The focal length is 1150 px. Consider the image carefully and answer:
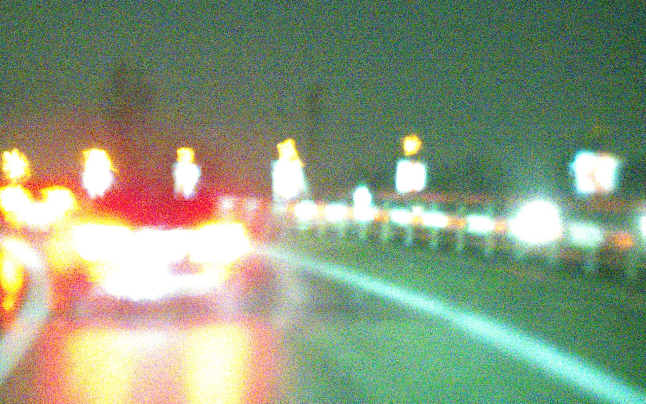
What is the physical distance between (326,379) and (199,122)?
3179 cm

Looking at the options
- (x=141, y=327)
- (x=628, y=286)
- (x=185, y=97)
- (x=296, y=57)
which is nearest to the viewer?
(x=141, y=327)

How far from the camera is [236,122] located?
39.7 m

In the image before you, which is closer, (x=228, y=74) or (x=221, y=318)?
(x=221, y=318)

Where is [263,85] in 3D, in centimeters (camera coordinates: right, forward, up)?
(-163, 3248, 315)

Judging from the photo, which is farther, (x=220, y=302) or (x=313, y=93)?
(x=313, y=93)

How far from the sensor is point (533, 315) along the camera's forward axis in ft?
40.4

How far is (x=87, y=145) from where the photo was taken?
152 ft

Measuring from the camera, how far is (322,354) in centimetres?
980

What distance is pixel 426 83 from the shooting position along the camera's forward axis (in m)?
25.0

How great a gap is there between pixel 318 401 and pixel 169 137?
106 ft

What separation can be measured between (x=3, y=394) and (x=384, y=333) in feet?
13.5

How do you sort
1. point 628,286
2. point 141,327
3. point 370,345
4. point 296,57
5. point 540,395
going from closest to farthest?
point 540,395
point 370,345
point 141,327
point 628,286
point 296,57

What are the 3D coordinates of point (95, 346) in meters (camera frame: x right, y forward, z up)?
(-1.93, 9.90, -1.26)

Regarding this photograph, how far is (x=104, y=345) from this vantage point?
9956mm

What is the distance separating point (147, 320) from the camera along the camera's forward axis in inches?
466

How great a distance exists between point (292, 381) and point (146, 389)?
3.42ft

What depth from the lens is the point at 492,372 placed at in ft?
28.8

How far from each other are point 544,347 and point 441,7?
15.7 m

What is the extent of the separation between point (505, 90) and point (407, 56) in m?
2.22

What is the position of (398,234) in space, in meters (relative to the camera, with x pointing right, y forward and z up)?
(1.70, 25.09, -0.78)

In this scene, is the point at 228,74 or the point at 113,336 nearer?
the point at 113,336

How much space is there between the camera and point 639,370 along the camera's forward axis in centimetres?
880
